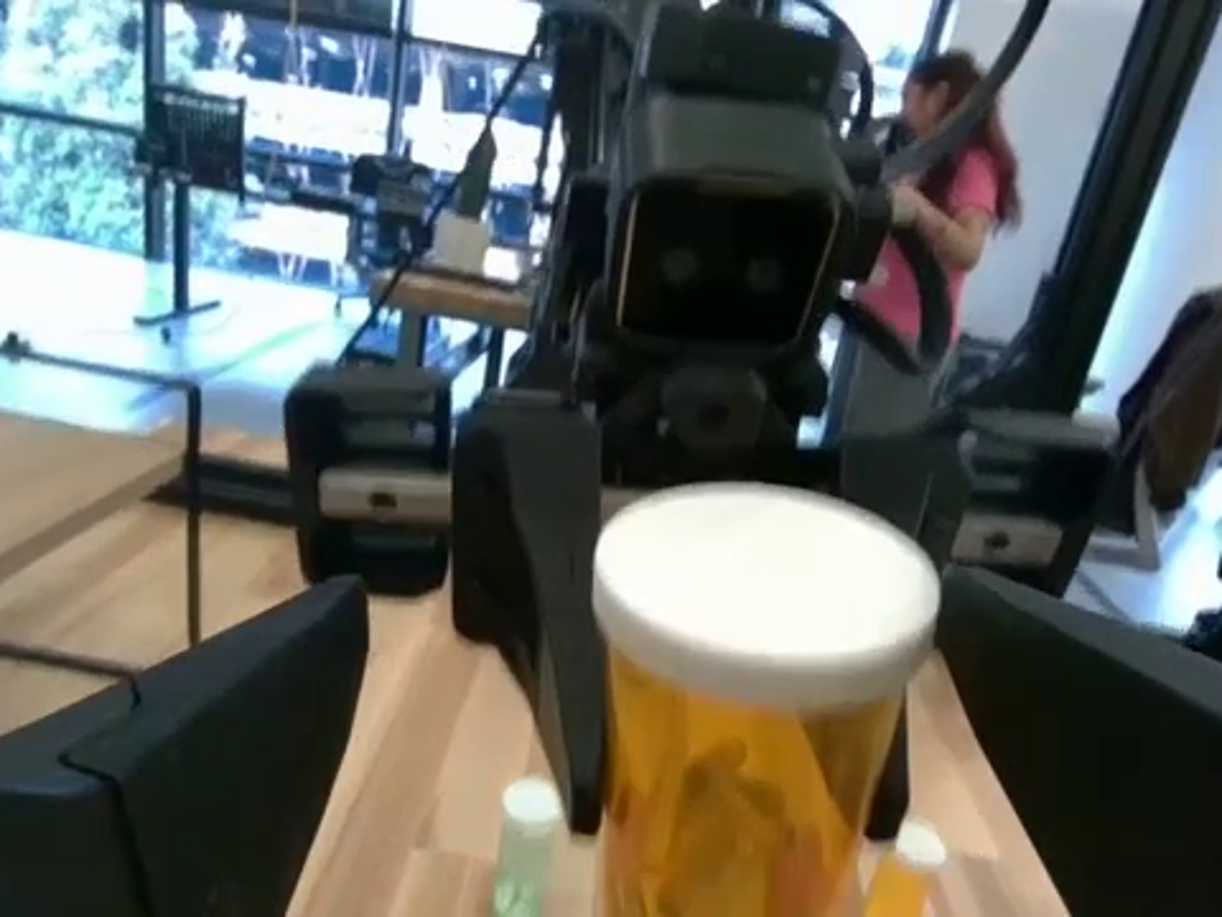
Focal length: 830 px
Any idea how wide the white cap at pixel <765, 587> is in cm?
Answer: 4.2 centimeters.
